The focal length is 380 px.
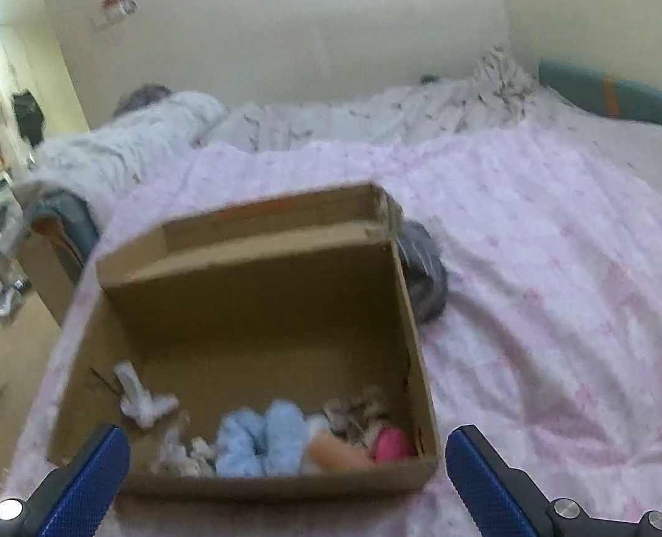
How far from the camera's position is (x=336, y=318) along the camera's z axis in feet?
1.25

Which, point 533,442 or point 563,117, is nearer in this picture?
point 533,442

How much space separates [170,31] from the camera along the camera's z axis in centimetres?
140.5

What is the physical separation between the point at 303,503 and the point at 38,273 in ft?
3.38

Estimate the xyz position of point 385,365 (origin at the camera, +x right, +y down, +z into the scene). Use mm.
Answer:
(52, 90, 348)

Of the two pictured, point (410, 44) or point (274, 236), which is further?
point (410, 44)

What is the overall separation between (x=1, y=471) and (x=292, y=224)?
1.35 meters

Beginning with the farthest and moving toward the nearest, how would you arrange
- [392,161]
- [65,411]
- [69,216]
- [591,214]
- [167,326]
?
[392,161] → [69,216] → [591,214] → [167,326] → [65,411]

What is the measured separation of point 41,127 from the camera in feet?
8.15

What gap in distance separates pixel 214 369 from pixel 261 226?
0.678 feet

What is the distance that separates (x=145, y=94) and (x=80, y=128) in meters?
2.76

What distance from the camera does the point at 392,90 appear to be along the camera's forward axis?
1430 mm

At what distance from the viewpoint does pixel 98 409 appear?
0.935 ft

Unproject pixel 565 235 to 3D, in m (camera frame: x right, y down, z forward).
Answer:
(0.336, -0.058, 0.473)

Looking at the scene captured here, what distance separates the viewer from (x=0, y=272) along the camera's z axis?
2.03m

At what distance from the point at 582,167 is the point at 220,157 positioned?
853 millimetres

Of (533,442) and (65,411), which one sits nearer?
(65,411)

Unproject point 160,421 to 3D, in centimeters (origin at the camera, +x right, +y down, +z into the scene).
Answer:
(-16.9, 15.0, 33.0)

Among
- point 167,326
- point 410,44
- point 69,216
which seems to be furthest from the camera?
point 410,44

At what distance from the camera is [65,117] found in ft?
9.41

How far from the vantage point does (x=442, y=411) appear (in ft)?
1.01

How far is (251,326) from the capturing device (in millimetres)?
384

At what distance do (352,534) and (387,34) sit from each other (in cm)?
181.2
